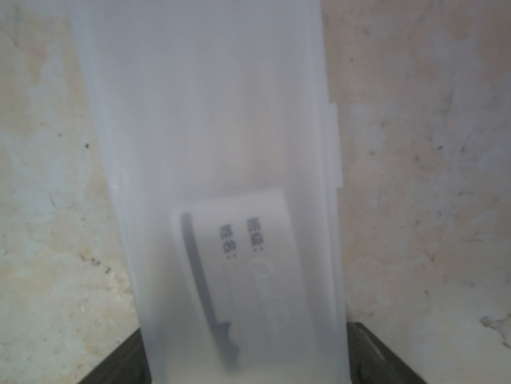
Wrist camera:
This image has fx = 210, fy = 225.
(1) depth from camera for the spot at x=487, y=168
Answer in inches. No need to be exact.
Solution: around 3 inches
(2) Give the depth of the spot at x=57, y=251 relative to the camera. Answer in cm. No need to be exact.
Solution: around 9 centimeters
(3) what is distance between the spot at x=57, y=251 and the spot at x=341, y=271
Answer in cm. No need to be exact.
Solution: around 12 centimeters
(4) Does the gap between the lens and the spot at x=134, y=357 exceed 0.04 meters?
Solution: yes
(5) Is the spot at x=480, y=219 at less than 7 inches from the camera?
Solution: yes
